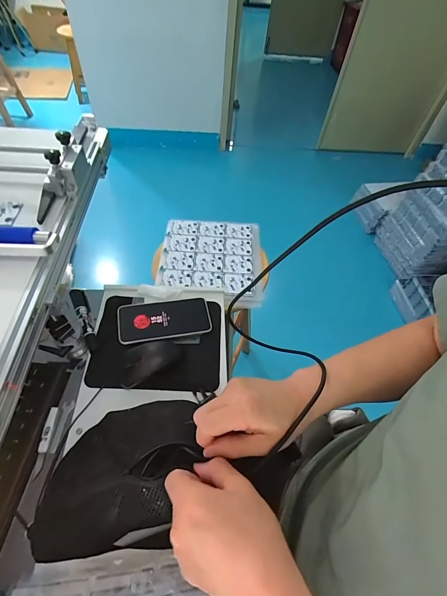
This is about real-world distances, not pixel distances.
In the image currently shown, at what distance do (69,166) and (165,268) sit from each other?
0.29 meters

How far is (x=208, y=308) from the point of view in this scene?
59.7 cm

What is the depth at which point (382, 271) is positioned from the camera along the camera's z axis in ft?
5.70

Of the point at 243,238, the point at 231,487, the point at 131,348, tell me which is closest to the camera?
the point at 231,487

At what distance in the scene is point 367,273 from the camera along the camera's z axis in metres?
1.75

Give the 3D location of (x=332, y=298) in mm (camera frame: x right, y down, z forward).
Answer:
(638, 4, 1785)

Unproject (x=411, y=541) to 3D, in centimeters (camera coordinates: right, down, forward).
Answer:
(14.3, 18.6, 23.3)

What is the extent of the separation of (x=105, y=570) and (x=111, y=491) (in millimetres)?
93

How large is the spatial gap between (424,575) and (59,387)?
48.2cm

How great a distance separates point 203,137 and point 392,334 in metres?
2.30

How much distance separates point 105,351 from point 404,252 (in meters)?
1.49

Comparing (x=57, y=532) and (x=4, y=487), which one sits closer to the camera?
(x=57, y=532)

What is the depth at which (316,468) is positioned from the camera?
393 mm

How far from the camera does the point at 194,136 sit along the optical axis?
2.30 m

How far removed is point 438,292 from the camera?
0.38 m

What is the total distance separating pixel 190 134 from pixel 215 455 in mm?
2450

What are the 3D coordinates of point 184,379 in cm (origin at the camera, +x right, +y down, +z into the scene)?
(-6.4, 13.3, 49.7)

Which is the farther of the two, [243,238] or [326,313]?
[326,313]

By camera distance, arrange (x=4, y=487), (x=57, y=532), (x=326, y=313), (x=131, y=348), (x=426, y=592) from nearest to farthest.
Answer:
(x=426, y=592)
(x=57, y=532)
(x=4, y=487)
(x=131, y=348)
(x=326, y=313)

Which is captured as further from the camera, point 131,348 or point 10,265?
point 131,348

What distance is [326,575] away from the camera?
281 millimetres

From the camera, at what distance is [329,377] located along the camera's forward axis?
1.232ft

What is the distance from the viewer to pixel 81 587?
0.33 metres
